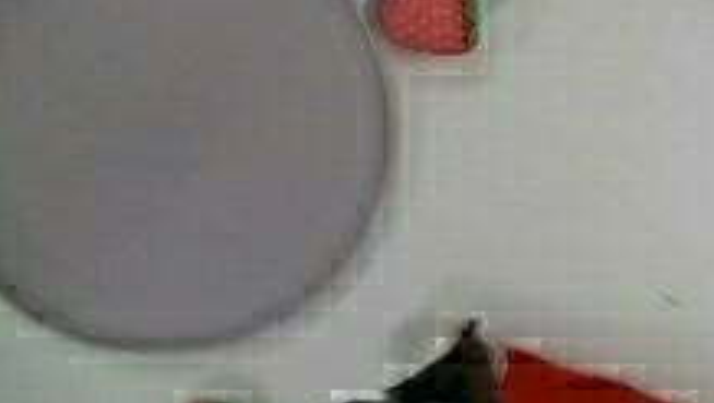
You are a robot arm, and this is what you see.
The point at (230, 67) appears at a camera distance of 55.0 cm.
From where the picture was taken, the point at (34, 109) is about 55.2 cm away.
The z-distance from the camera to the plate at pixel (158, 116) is 55.3 cm.
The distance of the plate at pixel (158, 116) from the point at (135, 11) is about 5.7 cm.
